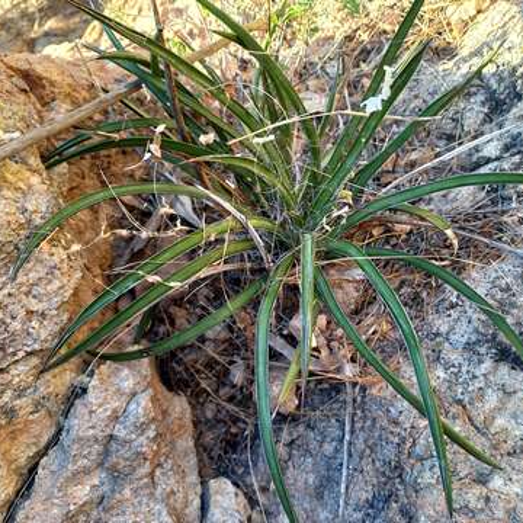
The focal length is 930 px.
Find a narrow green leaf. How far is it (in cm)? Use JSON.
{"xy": [411, 352], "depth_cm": 70.2}
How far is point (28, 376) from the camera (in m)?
0.738
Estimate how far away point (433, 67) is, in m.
0.953
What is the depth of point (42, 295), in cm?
74.3
